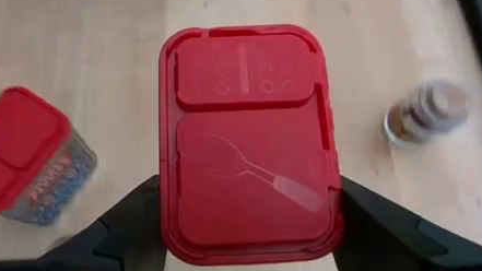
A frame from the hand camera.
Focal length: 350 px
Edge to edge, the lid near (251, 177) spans 5cm.
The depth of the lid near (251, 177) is 9cm.
